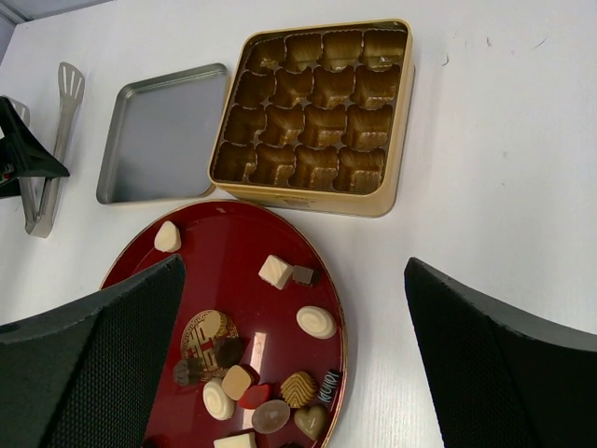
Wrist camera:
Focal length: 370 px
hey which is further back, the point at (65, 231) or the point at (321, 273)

The point at (65, 231).

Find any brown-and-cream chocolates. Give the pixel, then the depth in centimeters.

(314, 323), 33 cm

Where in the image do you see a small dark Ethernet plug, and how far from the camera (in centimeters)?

There isn't a small dark Ethernet plug in this view.

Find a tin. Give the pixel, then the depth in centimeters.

(307, 199), 34 cm

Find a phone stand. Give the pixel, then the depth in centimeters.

I can't find the phone stand in this picture.

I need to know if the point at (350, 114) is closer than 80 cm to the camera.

Yep.

